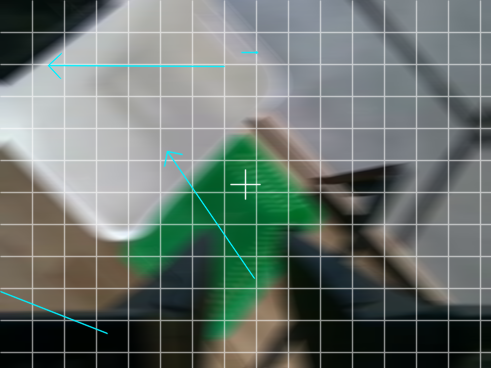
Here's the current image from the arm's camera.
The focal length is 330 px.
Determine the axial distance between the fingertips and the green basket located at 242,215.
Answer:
23.0 cm
